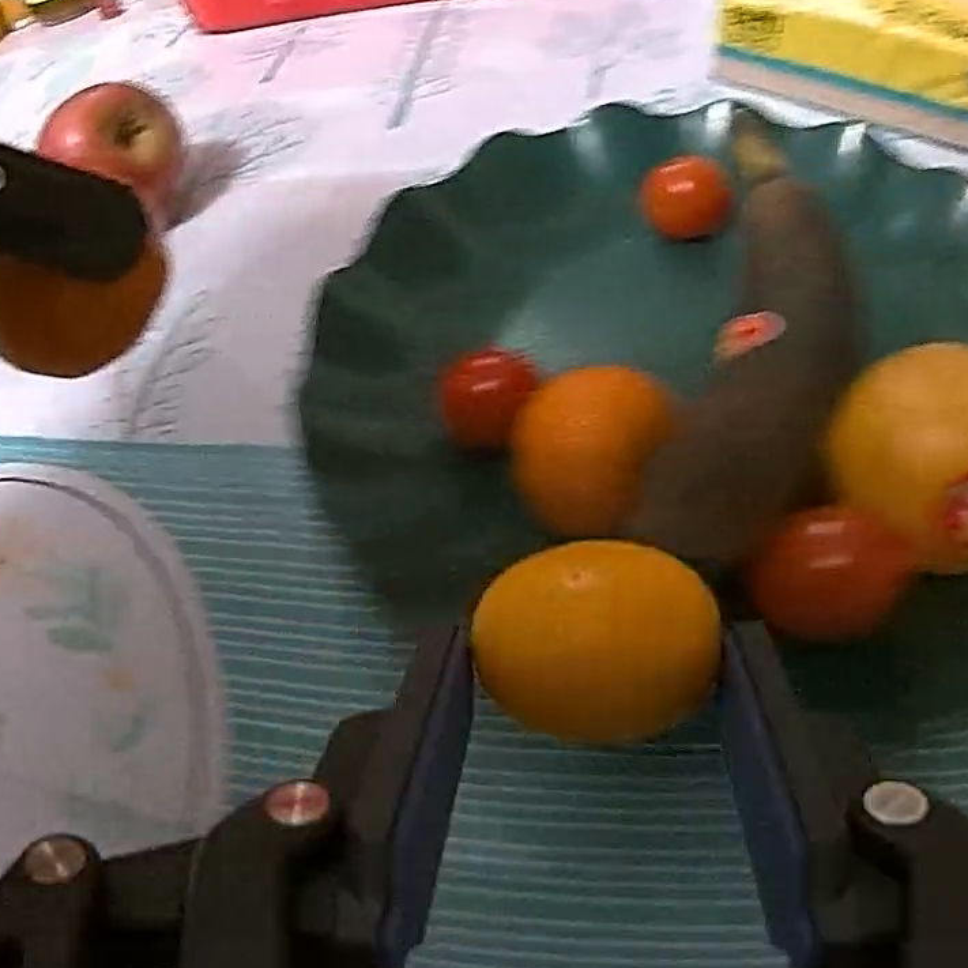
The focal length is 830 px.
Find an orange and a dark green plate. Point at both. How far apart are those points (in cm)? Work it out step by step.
Orange: at (592, 643), depth: about 10.8 cm
Dark green plate: at (533, 249), depth: about 27.3 cm
Difference in the image plane: about 9.0 cm
Depth difference = 27.3 - 10.8 = 16.5 cm
Total distance = sqrt(difference in the image plane^2 + depth difference^2) = sqrt(9.0^2 + 16.5^2) = 18.8 cm
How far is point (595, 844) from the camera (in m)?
0.16
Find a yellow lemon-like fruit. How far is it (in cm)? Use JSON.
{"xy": [941, 433], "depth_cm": 16.9}
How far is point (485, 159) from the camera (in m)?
0.28
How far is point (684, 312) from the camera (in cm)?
25.5
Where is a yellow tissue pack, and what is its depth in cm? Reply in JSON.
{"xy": [828, 22], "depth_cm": 31.8}
